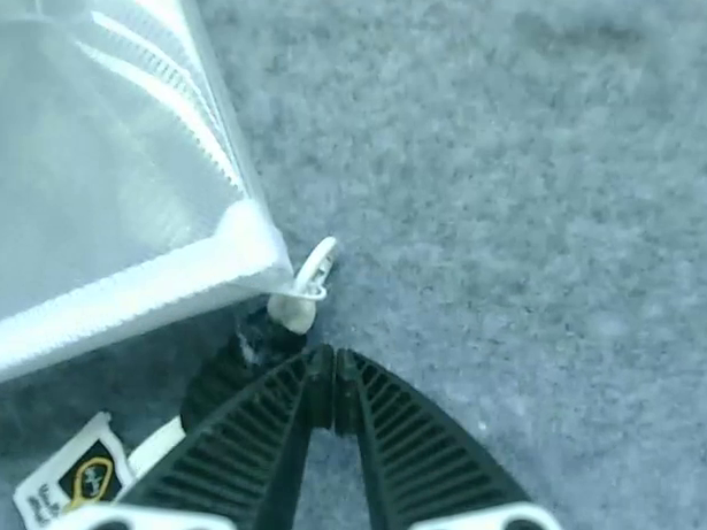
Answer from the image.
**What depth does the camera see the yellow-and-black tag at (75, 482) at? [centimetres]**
It's about 13.2 centimetres away.

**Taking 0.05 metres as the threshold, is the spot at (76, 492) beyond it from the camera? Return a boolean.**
True

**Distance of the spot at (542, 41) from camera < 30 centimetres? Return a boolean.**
True

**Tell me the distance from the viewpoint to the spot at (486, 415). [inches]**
About 5.1 inches.

